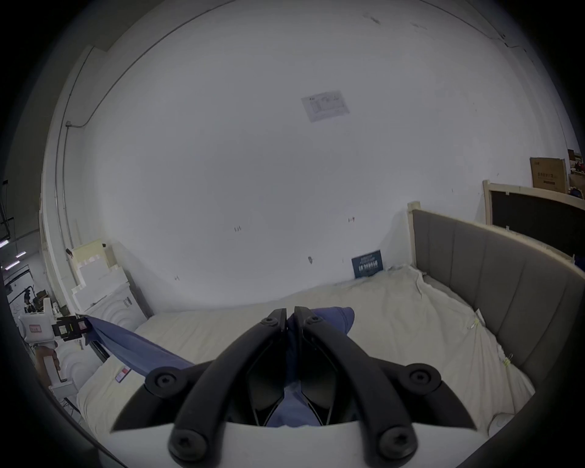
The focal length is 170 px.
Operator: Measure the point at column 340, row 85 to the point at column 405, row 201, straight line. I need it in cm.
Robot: 77.3
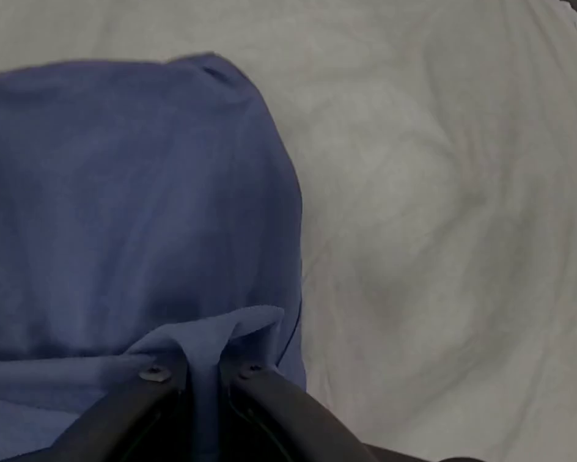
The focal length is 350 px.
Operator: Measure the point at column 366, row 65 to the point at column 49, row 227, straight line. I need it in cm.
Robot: 21.0
